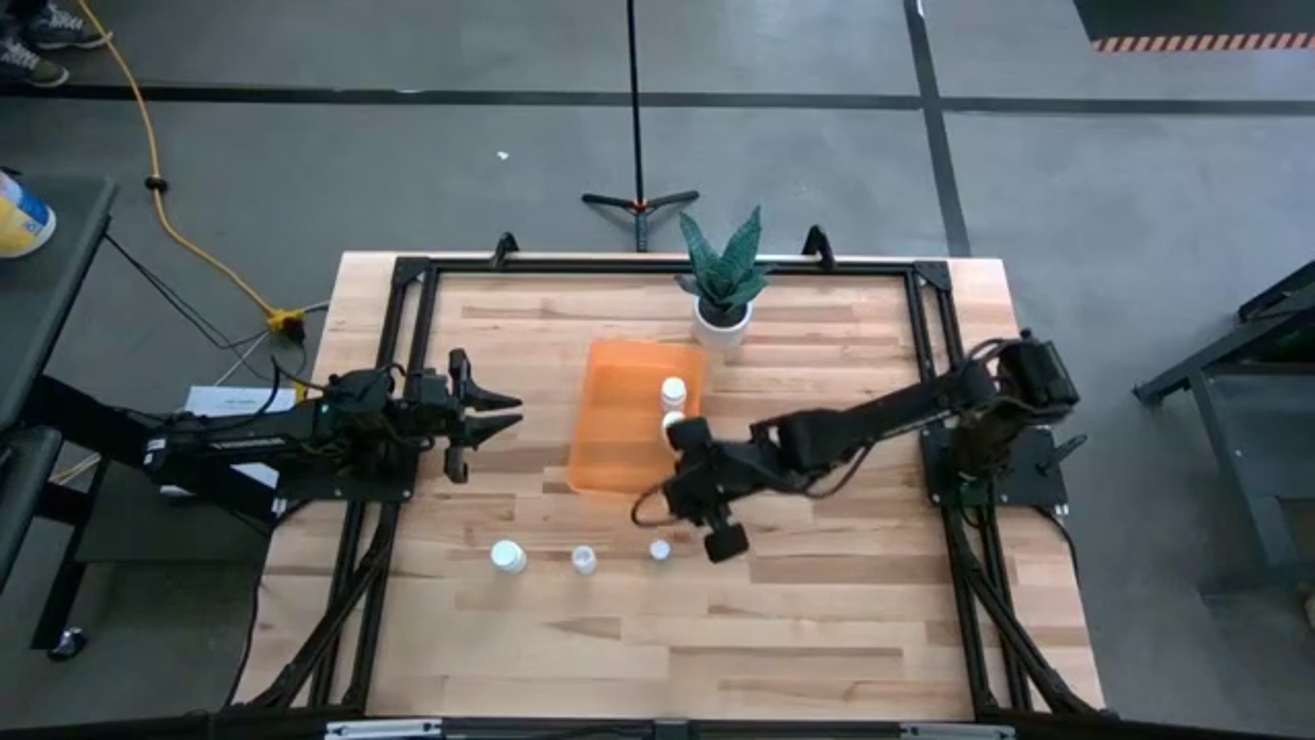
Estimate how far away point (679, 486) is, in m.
0.79
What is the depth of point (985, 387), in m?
0.65
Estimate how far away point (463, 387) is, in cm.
90.0
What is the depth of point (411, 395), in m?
0.87
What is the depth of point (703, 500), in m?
0.79
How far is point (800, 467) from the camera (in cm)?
71.7
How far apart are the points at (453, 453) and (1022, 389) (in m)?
0.67
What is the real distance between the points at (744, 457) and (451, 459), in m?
0.38
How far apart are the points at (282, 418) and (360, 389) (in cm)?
15.6
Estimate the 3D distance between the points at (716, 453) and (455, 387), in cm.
38.8
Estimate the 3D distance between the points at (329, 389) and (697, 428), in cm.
46.0
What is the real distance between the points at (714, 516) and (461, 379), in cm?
39.2
